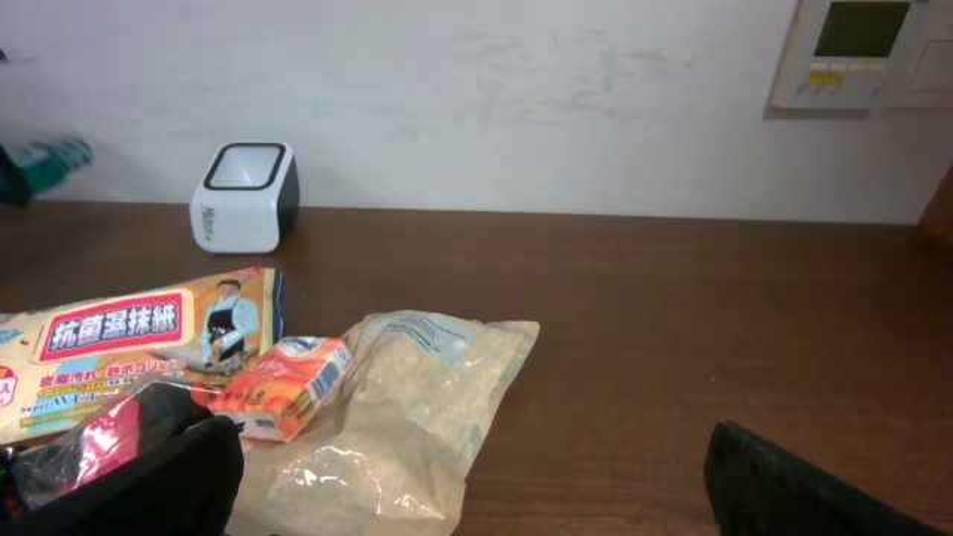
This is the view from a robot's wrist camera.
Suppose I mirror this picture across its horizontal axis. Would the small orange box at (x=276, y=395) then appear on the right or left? left
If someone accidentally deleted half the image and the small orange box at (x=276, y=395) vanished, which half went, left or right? left
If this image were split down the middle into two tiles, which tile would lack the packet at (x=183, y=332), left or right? right
